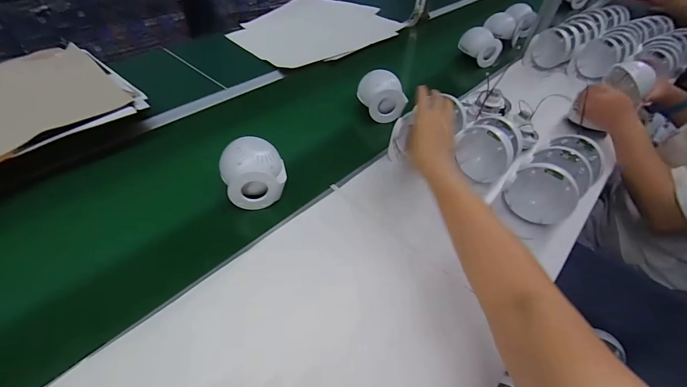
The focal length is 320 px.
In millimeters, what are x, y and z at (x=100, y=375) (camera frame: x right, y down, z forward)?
(-291, 217, 383)

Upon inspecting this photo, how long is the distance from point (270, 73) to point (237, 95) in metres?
0.164

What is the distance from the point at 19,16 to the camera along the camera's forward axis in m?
1.462

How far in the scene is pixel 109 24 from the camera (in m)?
1.699

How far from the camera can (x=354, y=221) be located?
62.7 cm

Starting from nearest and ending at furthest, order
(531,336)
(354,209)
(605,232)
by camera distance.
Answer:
(531,336)
(354,209)
(605,232)

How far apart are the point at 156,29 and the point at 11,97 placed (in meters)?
1.316

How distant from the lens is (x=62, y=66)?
84.1 centimetres

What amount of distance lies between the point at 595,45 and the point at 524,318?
103.3 centimetres

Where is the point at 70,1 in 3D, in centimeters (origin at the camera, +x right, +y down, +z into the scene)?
(-132.5, -93.1, 155.7)

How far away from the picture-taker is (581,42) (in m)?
0.985

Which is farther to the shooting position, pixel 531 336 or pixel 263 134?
pixel 263 134

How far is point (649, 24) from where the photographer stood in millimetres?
1111

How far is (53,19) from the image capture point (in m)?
1.553

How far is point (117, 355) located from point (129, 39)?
1.959m

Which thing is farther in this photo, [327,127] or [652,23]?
[652,23]

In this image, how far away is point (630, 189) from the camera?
2.372 feet

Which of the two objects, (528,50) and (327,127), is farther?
(528,50)

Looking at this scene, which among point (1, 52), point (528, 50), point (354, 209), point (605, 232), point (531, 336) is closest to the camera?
point (531, 336)

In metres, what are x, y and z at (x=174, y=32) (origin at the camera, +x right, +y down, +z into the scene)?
(-0.988, -0.941, 1.883)

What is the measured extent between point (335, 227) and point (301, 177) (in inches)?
10.33

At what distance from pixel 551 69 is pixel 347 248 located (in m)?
0.924

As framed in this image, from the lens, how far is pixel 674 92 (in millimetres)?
794
